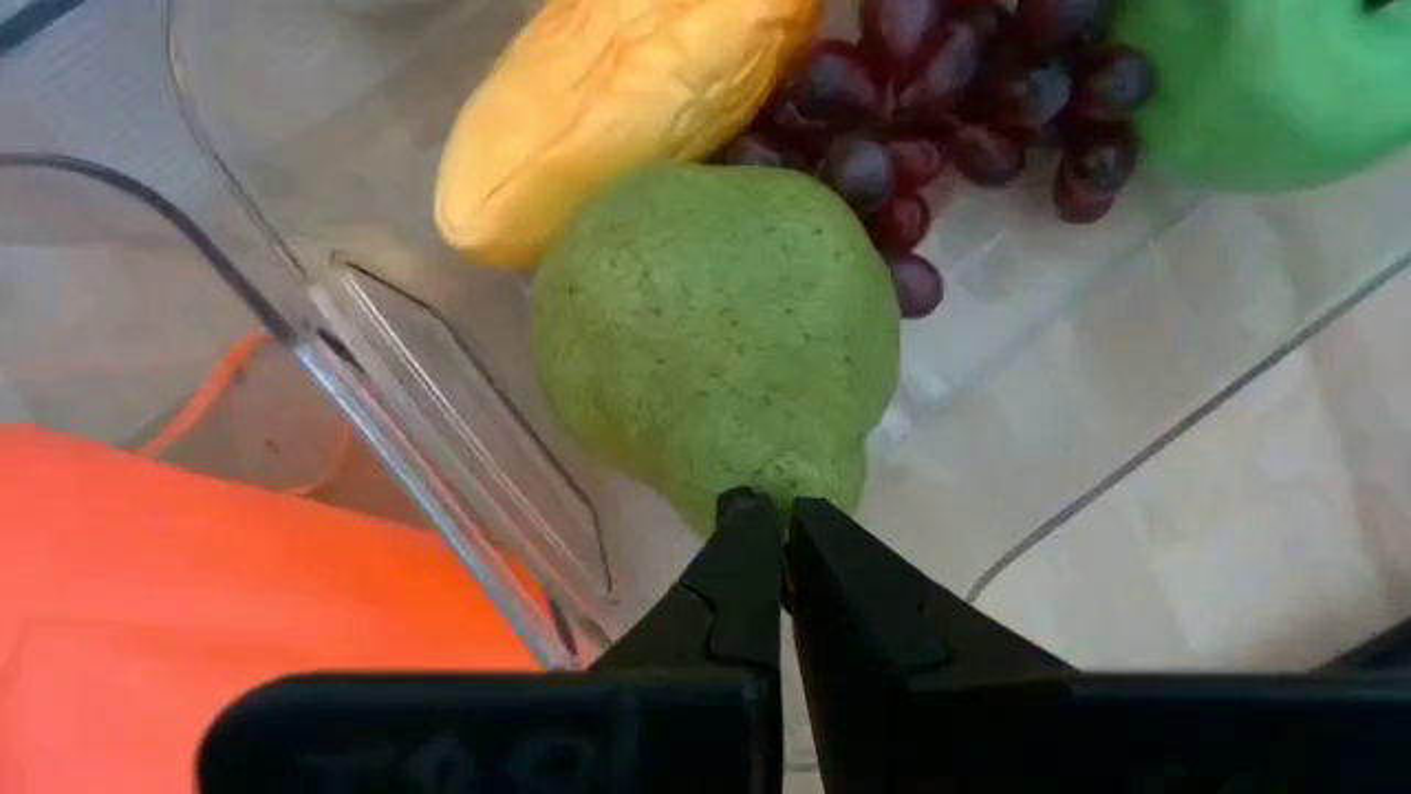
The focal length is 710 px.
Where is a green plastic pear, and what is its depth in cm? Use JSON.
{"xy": [717, 323], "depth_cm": 11.5}
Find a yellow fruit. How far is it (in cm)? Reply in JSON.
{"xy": [629, 80], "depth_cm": 14.7}
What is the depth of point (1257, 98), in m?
0.16
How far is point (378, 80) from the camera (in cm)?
20.7
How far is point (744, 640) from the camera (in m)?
0.06
